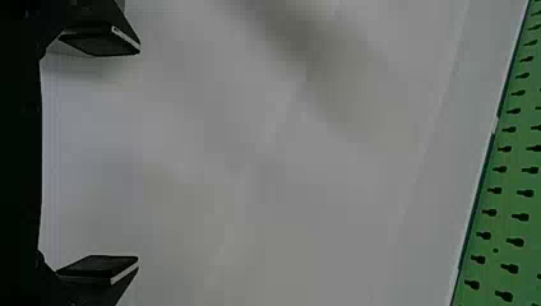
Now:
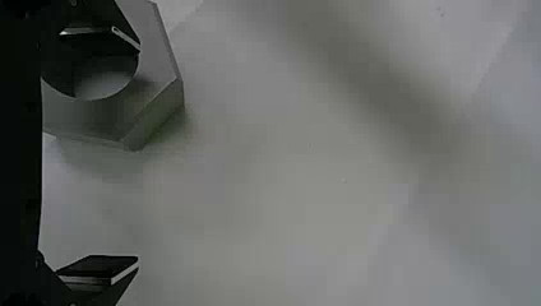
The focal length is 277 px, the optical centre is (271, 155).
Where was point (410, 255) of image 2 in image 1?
[304, 122]
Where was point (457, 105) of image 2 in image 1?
[326, 16]
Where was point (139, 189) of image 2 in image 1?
[103, 90]
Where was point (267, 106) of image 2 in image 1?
[188, 22]
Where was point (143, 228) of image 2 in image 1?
[113, 118]
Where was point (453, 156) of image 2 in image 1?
[326, 53]
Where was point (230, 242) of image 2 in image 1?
[179, 123]
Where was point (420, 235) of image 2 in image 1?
[309, 108]
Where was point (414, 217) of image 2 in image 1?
[304, 97]
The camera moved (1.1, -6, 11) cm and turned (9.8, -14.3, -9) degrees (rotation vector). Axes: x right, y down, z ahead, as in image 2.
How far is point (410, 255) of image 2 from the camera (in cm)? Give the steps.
Same point in image 1: (304, 122)
Lens distortion: small
Corrected for the turn = (304, 122) rotated by (-9.8, 14.3, 9) degrees = (379, 181)
Parallax in y = 181 − 255 = -74 px
Pixels from centre = 181 − 155 = 26 px
Depth = (focal length × move down − pixels from centre × move ahead) / parallax = (277 × (-6) − 26 × 11) / (-74) = (-1662 − 286) / (-74) = -1948 / (-74) = 26.3 cm
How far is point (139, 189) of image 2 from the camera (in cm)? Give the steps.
Same point in image 1: (103, 90)
Lens distortion: small
Corrected for the turn = (103, 90) rotated by (-9.8, 14.3, 9) degrees = (197, 126)
Parallax in y = 126 − 189 = -63 px
Pixels from centre = 126 − 155 = -29 px
Depth = (focal length × move down − pixels from centre × move ahead) / parallax = (277 × (-6) − (-29) × 11) / (-63) = (-1662 − (-319)) / (-63) = -1343 / (-63) = 21.3 cm
